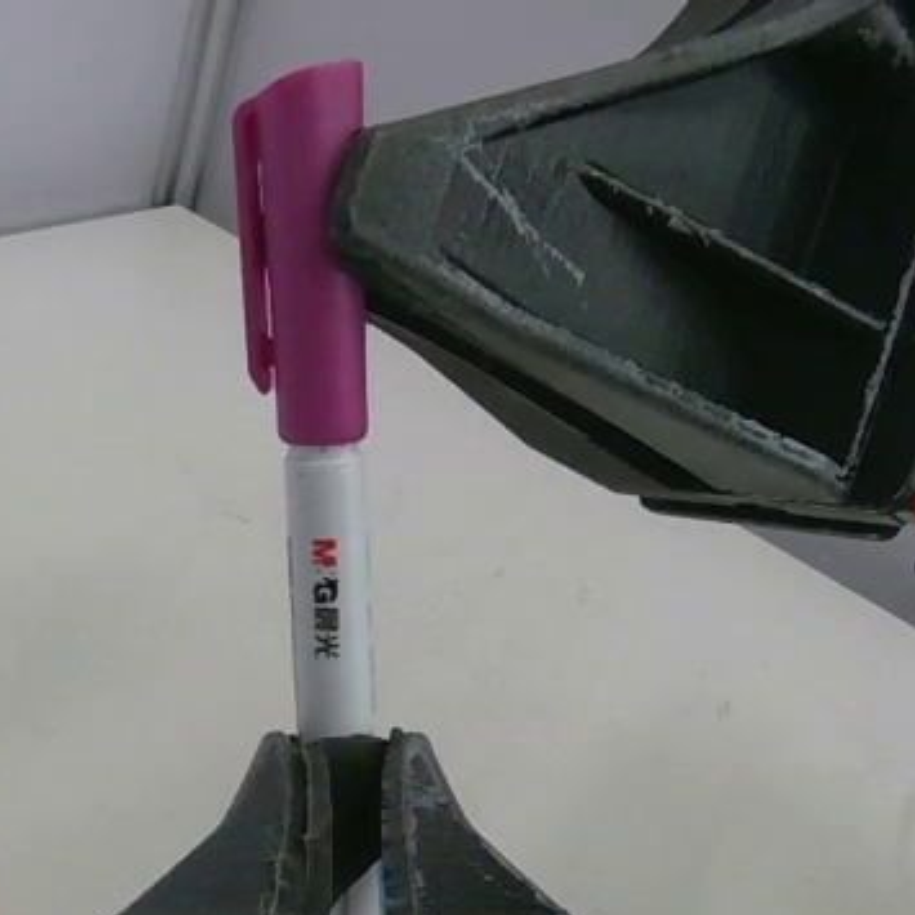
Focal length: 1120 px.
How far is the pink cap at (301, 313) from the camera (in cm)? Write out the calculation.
Physical span: about 4.2 cm
Edges: (298, 74), (303, 445)
Apparent span = sqrt((303 - 298)^2 + (445 - 74)^2) = 371 px
Distance from the camera = focal length * physical span / apparent span = 1120 * 4.2 / 371 = 12.7 cm
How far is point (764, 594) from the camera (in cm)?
67.0
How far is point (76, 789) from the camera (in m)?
0.400
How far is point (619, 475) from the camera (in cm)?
17.4
